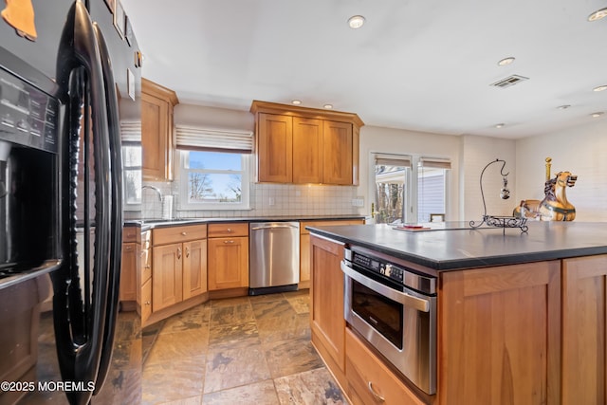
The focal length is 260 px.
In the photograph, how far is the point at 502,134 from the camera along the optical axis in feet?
15.6

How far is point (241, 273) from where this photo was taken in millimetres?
3006

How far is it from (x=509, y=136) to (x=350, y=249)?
5307mm

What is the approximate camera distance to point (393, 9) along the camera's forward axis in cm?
174

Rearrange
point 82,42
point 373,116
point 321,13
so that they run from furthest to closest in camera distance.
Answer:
1. point 373,116
2. point 321,13
3. point 82,42

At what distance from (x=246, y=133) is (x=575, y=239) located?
10.8 feet

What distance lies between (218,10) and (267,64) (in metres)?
0.71

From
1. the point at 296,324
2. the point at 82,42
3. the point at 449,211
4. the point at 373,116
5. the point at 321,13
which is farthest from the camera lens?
the point at 449,211

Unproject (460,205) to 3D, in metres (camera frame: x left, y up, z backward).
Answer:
(-2.92, -0.05, -4.79)

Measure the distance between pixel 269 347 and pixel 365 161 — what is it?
323 cm

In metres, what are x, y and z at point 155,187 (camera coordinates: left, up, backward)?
(1.82, 0.19, -3.17)

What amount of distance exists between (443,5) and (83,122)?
2140 millimetres

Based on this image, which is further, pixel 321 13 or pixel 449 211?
pixel 449 211

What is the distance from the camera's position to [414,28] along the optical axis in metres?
1.93

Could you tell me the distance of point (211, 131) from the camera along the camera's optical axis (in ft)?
11.2

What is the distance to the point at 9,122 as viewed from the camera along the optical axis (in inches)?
15.0

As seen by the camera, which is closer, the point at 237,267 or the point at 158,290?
the point at 158,290

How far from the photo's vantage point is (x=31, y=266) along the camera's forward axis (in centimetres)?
43

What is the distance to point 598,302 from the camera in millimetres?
1100

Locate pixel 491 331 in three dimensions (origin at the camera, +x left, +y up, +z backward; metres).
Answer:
(-0.66, -0.45, -0.91)

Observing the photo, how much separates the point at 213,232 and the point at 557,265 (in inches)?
109

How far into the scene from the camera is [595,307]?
43.0 inches

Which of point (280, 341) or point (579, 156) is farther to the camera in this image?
point (579, 156)
